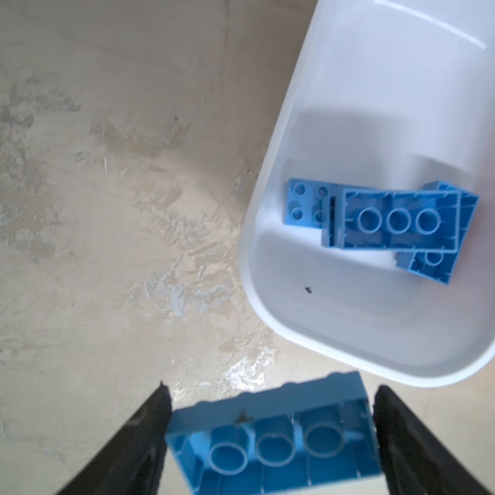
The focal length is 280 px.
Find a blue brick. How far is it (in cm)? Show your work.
Pixel: (291, 437)
Endpoints: (175, 459), (372, 421)
Apparent size = sqrt((372 - 175)**2 + (459 - 421)**2) = 201 px
Physical size ~ 6.3 cm
Distance from the camera = focal length * physical size / apparent size = 280 * 6.3 / 201 = 8.8 cm
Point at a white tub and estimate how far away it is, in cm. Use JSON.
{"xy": [448, 90], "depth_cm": 21.3}
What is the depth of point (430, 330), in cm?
19.1
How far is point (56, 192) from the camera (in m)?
0.213
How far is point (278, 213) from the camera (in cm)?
21.3
